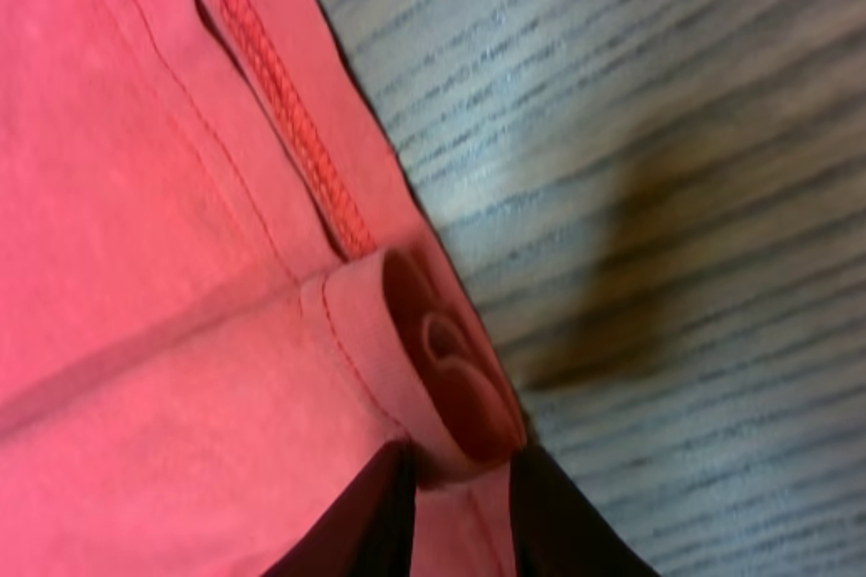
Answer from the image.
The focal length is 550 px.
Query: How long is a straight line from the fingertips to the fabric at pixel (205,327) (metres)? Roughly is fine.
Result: ~0.07 metres
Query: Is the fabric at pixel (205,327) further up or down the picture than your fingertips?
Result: up
